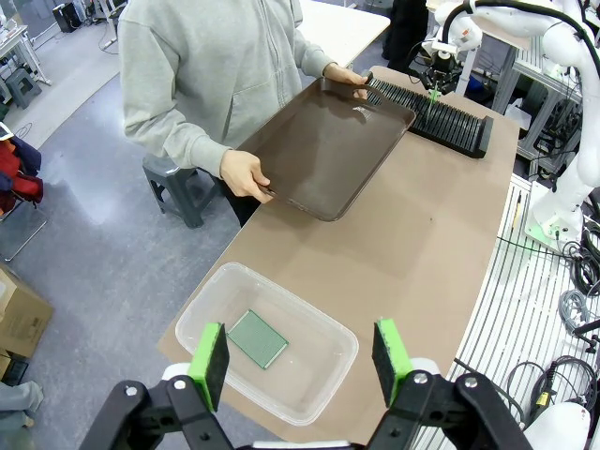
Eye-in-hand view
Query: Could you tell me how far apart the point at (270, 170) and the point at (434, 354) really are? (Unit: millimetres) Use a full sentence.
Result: From the point at (270, 170) to the point at (434, 354) it is 545 millimetres.
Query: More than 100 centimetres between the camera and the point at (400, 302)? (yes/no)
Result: no
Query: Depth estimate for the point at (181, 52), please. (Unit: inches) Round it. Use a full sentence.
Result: Relative to the camera, the point at (181, 52) sits at a depth of 24 inches.
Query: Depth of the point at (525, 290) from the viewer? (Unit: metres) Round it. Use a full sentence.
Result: The point at (525, 290) lies at roughly 0.85 metres from the camera.
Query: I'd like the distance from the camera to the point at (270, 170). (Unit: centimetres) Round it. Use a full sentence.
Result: The point at (270, 170) is at a depth of 73 centimetres.
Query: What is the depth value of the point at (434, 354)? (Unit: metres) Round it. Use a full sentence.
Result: The point at (434, 354) lies at roughly 0.67 metres from the camera.
